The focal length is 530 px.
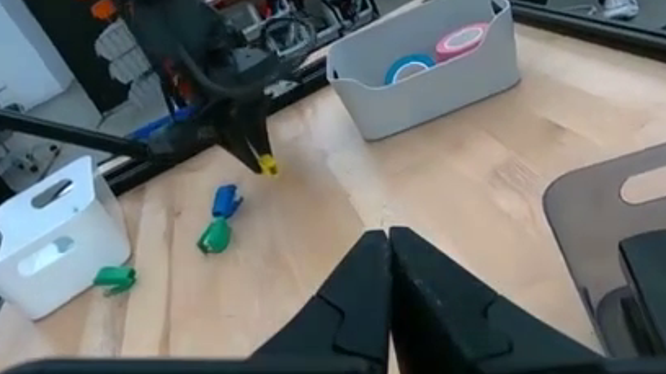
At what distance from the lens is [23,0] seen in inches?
169.21

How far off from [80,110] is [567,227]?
5.069 m

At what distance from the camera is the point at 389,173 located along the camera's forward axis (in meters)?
0.503

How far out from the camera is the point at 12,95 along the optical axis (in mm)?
4843

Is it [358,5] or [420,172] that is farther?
[358,5]

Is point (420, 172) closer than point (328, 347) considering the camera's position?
No

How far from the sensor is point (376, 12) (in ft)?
8.016

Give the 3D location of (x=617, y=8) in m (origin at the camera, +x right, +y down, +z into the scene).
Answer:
(1.298, -0.810, 2.358)

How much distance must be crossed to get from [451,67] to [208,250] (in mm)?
298

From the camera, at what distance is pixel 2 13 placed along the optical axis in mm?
4594

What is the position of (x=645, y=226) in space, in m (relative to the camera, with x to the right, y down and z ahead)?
(0.159, 0.020, 0.270)

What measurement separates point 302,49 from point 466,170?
2.007 meters

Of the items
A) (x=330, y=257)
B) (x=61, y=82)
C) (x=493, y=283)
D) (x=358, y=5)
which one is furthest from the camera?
(x=61, y=82)

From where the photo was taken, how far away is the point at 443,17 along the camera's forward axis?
0.612 m

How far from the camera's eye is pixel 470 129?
50.3 cm

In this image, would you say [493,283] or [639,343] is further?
[493,283]

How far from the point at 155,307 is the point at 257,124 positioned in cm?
21.1

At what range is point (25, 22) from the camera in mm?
4678

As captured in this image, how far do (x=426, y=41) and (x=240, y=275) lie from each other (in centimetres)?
35.3

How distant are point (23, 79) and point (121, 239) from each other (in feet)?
16.753

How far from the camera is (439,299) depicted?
73 mm

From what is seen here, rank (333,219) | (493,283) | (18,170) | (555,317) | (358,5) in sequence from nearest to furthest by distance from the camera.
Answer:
1. (555,317)
2. (493,283)
3. (333,219)
4. (358,5)
5. (18,170)

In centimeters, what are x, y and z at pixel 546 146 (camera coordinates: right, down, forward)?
(17.6, -3.4, 43.5)
